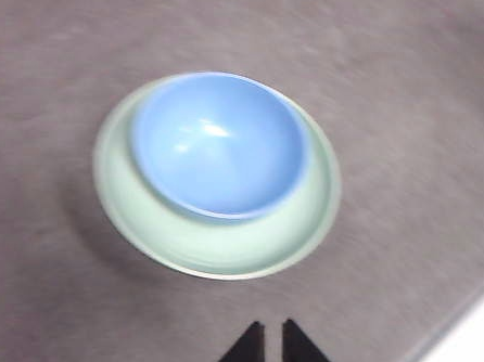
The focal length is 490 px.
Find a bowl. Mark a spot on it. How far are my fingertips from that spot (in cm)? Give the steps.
Where the fingertips would meet: at (277, 335), depth ~ 12.3 cm
Bowl: at (217, 143), depth ~ 44.2 cm
Forward = object depth - fingertip depth = 44.2 - 12.3 = 31.9 cm
Right of the fingertips ~ -5.2 cm
Down from the fingertips ~ -9.6 cm
Straight-line distance = sqrt(forward**2 + right**2 + down**2) = sqrt(31.9**2 + (-5.2)**2 + (-9.6)**2) = 33.7 cm
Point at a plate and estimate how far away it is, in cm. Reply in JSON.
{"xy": [233, 255], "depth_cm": 39.9}
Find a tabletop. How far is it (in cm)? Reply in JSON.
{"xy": [16, 314], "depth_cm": 35.3}
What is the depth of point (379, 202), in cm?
45.8
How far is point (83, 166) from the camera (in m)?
0.416
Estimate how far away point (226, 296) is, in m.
0.390
